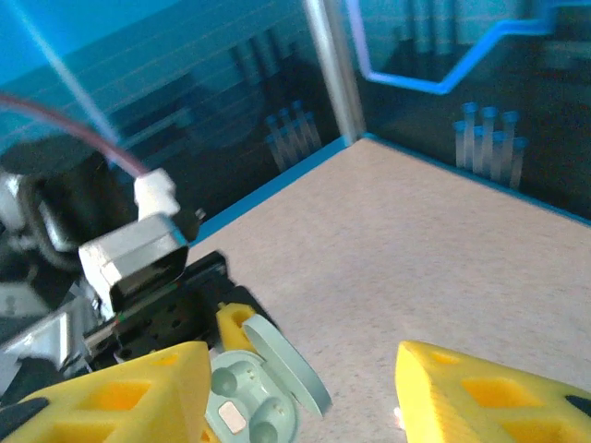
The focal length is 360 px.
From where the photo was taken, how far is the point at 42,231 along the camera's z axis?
8.45 inches

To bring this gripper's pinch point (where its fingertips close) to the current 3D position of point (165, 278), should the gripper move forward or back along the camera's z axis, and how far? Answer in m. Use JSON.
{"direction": "forward", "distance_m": 0.096}

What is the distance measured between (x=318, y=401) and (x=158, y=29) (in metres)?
0.70

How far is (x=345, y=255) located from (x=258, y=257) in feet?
0.56

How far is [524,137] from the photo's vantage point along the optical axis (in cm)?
54.9

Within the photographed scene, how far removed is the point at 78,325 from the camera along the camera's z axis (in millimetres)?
710

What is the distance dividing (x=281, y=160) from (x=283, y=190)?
0.332ft

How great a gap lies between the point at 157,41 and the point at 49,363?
0.56 m

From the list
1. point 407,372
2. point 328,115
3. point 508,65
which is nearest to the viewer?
point 407,372

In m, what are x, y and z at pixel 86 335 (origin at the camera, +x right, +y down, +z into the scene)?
(-0.118, 0.062, 0.200)

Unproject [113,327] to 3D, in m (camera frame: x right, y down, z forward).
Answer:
(-0.103, 0.057, 0.201)

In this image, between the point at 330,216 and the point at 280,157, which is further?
the point at 280,157

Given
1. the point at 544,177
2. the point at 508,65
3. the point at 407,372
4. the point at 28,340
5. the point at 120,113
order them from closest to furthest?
1. the point at 407,372
2. the point at 508,65
3. the point at 544,177
4. the point at 120,113
5. the point at 28,340

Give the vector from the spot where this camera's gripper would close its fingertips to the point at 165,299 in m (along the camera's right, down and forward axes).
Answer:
(-0.079, 0.009, 0.121)

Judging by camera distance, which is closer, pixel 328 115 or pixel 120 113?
pixel 120 113

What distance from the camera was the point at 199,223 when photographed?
195 mm

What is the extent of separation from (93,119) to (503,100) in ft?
2.28

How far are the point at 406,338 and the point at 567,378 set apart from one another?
0.17 meters

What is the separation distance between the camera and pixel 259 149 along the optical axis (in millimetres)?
850

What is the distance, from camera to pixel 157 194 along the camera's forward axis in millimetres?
193

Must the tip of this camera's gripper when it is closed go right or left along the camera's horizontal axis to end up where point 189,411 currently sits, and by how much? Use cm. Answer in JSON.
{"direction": "left", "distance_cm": 2.5}

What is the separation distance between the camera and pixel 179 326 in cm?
22.4

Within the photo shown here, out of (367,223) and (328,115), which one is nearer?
(367,223)

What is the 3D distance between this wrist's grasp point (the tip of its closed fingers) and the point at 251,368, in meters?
0.11

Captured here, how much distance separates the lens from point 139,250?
164 mm

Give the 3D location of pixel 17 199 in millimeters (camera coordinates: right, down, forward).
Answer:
(-161, -15, 206)

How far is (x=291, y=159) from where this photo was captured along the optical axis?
0.91 metres
